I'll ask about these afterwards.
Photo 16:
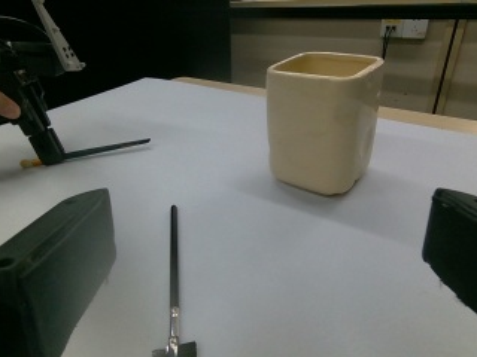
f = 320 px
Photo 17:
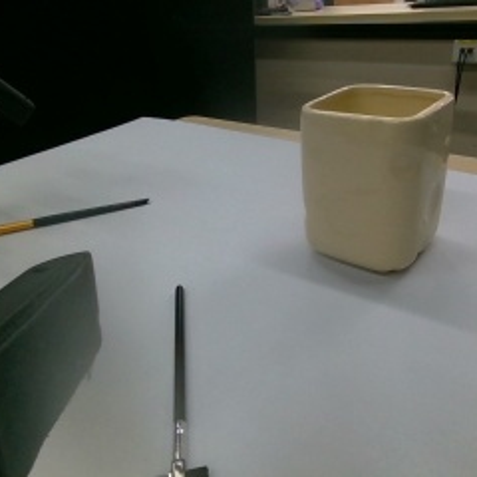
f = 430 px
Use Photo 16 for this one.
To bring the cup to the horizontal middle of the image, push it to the left.
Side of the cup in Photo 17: right.
